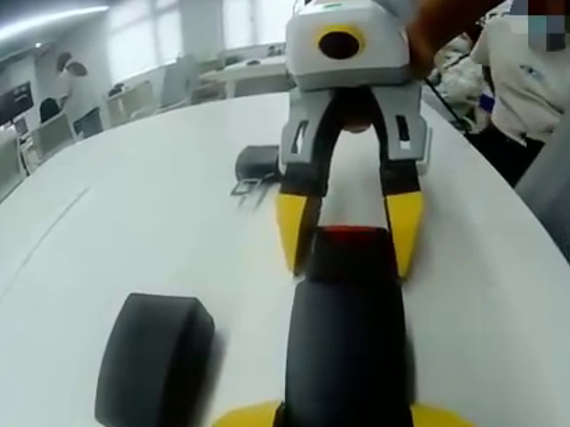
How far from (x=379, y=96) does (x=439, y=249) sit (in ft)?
0.39

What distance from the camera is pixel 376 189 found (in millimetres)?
267

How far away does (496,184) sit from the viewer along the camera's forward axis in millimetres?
265

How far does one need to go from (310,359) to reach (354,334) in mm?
20

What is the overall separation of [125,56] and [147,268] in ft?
17.33

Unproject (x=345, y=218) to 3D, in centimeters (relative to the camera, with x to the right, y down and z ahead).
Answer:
(4.8, 0.4, 23.3)

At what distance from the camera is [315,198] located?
194 mm

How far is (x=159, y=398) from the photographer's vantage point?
104 millimetres

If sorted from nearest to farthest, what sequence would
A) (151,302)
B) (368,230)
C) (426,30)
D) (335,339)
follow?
(335,339) → (151,302) → (368,230) → (426,30)

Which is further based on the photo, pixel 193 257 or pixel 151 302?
pixel 193 257

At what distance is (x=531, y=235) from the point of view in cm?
19.3

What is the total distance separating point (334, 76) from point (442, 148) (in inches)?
9.34

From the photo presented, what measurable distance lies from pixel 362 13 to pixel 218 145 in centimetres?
30.1

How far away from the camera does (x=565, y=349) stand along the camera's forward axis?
0.339 feet

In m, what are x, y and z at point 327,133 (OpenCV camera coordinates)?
(0.029, -0.059, 0.211)

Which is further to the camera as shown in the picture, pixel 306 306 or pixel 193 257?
pixel 193 257

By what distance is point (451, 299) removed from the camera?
0.504 ft

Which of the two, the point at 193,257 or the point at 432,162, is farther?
the point at 432,162

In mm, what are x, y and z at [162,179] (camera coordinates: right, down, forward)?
(-153, -47, 348)

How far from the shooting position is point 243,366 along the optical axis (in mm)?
137

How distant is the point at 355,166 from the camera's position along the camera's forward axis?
1.020 feet

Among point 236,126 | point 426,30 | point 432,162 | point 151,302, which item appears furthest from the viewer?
point 236,126

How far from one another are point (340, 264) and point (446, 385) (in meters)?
0.08
